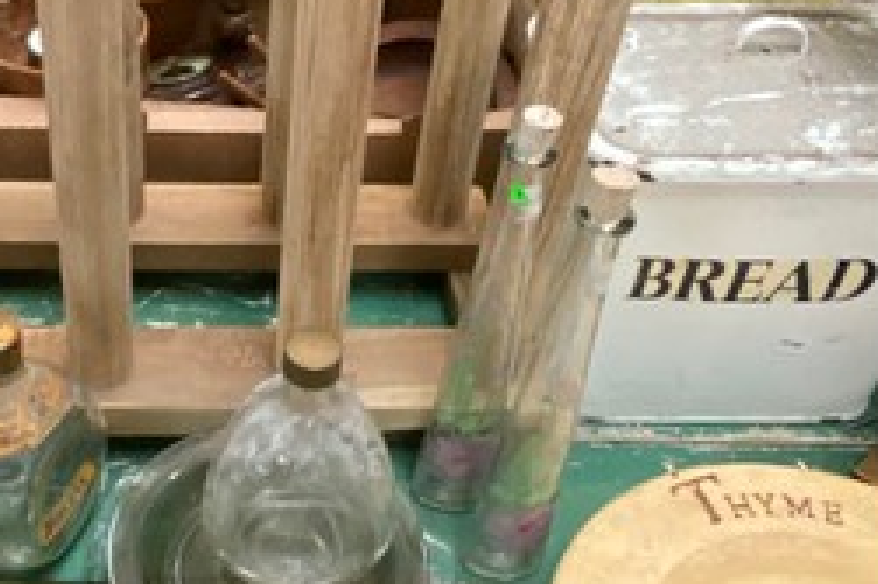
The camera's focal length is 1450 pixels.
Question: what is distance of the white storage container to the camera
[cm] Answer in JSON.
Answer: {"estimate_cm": 95.7}

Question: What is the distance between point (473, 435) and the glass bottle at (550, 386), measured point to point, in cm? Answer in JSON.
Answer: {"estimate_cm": 10.5}

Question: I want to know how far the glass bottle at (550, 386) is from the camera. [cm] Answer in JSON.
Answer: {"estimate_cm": 88.0}

